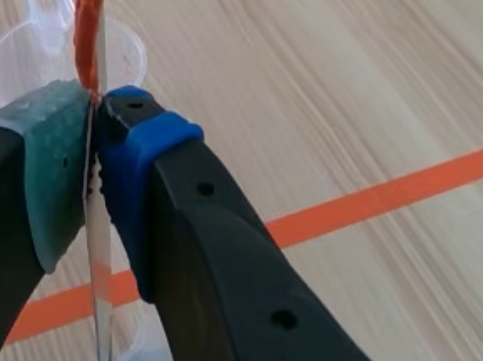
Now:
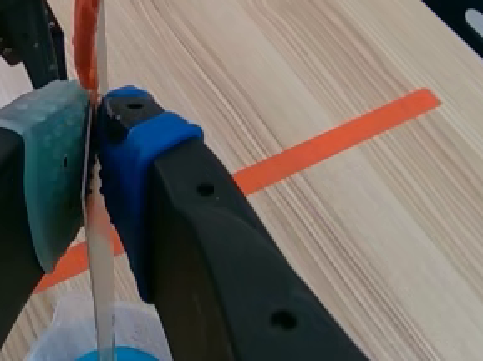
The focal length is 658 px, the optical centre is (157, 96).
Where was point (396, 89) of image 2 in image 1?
out of view
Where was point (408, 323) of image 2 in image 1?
out of view
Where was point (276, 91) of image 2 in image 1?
[382, 114]
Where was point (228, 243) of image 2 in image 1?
on the gripper
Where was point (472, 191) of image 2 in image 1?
out of view
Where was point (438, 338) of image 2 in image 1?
out of view
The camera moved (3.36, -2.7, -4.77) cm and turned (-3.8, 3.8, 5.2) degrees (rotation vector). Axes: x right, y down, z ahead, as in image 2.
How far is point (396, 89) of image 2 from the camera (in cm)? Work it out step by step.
Match in image 1: out of view, so can't triangulate
Estimated depth ≈ 53.0 cm
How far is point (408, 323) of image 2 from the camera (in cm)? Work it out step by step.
Match in image 1: out of view, so can't triangulate
Estimated depth ≈ 41.9 cm
